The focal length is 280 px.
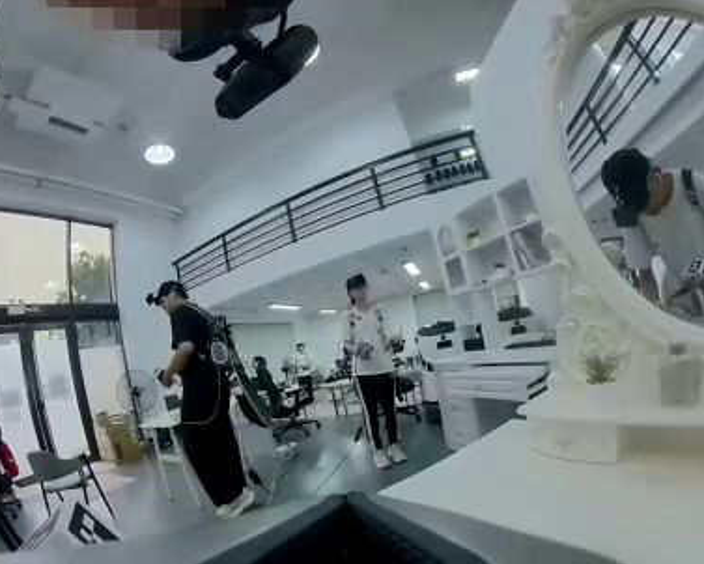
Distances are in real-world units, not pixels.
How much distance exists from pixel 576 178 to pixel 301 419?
3980 mm

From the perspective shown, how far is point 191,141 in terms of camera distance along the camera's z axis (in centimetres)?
455.1

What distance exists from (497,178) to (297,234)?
3.003 m

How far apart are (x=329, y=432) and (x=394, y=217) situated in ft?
9.954

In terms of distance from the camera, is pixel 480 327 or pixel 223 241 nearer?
pixel 480 327

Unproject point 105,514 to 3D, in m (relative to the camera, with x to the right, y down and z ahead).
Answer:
(-2.218, 1.880, 1.427)

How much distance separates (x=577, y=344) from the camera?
450 mm

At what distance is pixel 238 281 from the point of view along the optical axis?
16.409ft

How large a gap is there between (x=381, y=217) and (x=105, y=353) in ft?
16.872

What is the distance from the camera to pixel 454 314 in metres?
2.470

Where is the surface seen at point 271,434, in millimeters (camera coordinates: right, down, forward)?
(-1095, 1999, 3316)

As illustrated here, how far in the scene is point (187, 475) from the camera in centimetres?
163.0

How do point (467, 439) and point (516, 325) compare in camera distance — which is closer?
point (467, 439)

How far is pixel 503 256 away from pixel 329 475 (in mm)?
2227

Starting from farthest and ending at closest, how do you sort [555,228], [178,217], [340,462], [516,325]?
1. [178,217]
2. [516,325]
3. [340,462]
4. [555,228]

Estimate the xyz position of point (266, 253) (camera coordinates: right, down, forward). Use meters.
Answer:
(-1.460, -0.526, 4.824)

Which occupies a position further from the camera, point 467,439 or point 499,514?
point 467,439

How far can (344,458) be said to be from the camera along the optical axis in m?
2.256

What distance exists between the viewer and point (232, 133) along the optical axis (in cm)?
470.3

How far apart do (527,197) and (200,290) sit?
552.7 cm

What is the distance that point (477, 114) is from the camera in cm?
323.7

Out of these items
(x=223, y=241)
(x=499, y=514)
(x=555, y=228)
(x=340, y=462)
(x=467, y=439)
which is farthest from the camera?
(x=223, y=241)

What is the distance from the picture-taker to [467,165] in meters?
3.942
